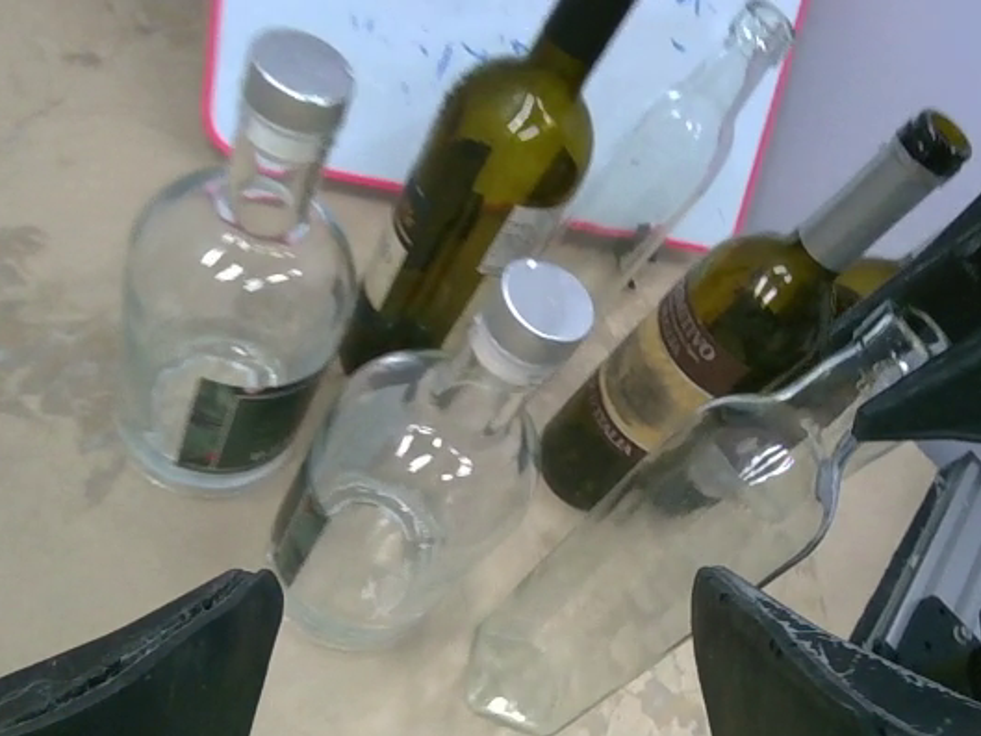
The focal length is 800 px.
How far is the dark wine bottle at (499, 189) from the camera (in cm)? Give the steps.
Real span ~ 6.8 cm
Endpoints: (421, 152), (557, 217)
Span in the image = sqrt((557 - 421)**2 + (217 - 152)**2) = 151 px
Depth = focal length * real span / span in the image = 800 * 6.8 / 151 = 36.0 cm
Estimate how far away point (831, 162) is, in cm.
69.2
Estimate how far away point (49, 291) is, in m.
0.43
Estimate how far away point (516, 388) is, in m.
0.26
